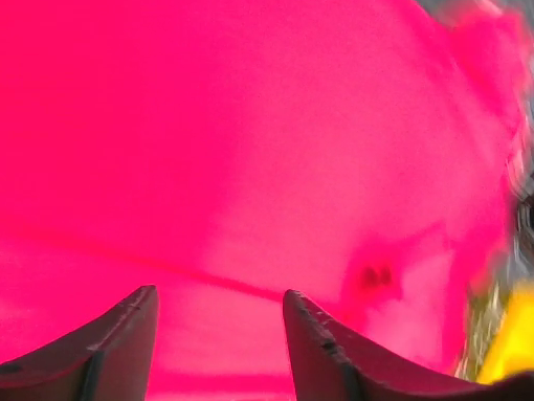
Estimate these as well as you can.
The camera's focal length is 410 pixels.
depth at the red cloth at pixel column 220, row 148 (inches): 10.4
